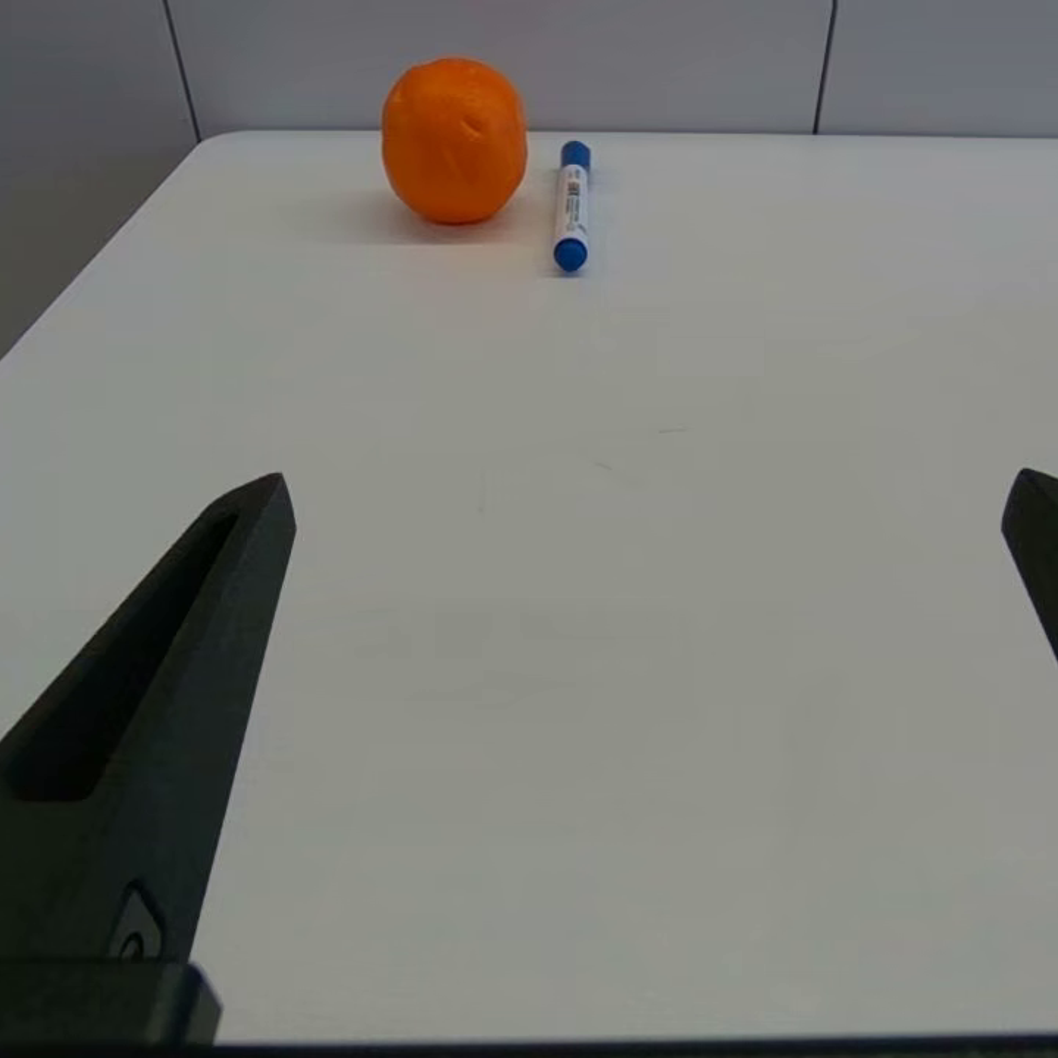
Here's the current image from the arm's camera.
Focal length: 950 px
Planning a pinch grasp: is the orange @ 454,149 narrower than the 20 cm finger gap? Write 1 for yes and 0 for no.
1
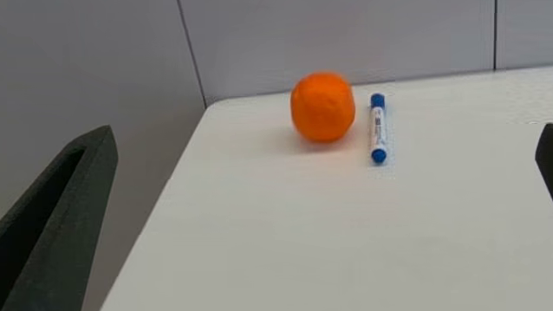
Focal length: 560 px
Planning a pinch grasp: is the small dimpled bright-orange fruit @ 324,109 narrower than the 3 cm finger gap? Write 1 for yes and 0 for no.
0
